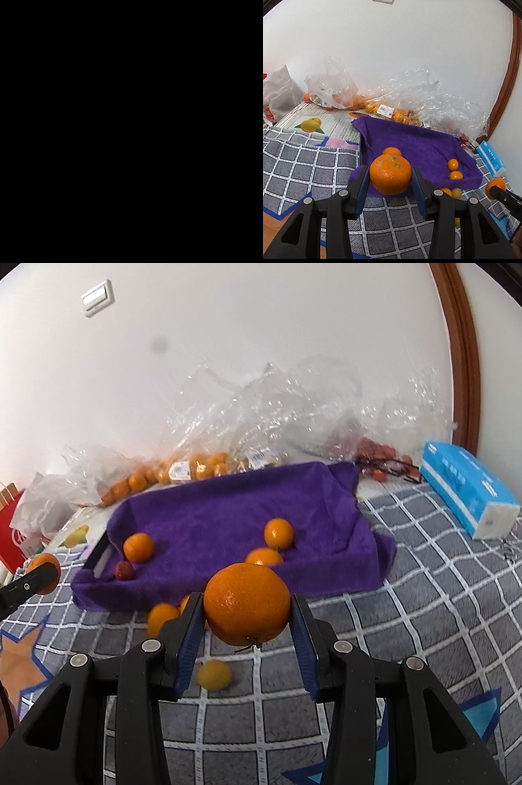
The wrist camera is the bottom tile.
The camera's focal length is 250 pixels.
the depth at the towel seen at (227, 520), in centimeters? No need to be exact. I'd say 33 cm.
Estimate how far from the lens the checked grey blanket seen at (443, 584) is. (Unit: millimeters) Approximately 181 mm.
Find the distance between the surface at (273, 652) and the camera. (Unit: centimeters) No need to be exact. Estimated at 17 cm.
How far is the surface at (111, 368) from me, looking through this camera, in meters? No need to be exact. About 0.41 m from the camera.
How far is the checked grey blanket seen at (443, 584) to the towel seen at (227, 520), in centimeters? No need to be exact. The distance is about 27 cm.
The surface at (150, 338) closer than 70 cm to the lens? yep
